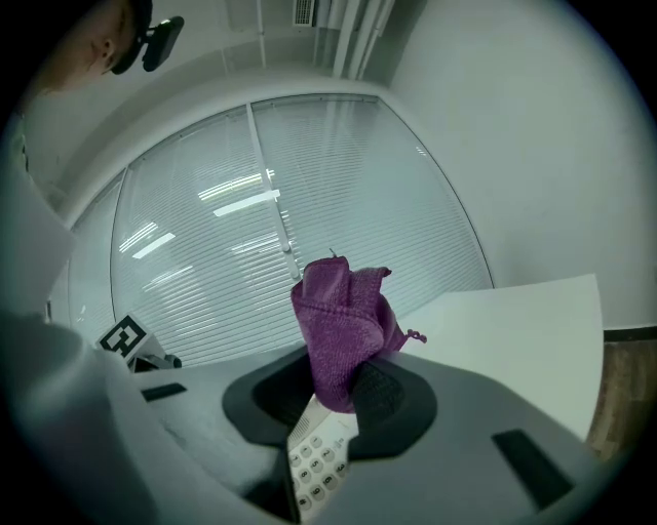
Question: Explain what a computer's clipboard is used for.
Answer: It temporarily holds copied or cut content so it can be pasted somewhere else.

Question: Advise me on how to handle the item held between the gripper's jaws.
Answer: Keep a gentle but steady grip on it, since it's soft and could slip or get pulled out of shape.

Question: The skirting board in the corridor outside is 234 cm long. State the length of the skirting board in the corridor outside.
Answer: It is 234 cm long.

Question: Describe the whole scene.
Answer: A gripper with dark jaws holds up a soft purple fabric item above a pale device with round buttons. Behind it is a large glazed partition with closed blinds and reflections of ceiling lights, next to a plain pale wall. Part of a person's face shows at the top left, and a black-and-white square marker is visible on the left.

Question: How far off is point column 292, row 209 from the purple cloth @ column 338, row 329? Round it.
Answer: 0.65 meters

